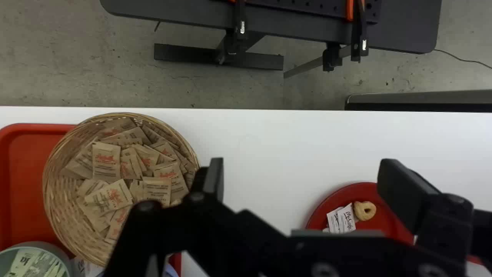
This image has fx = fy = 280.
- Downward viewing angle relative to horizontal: 76°
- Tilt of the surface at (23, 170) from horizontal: 2°
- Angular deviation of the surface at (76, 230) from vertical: 71°
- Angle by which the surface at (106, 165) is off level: 5°
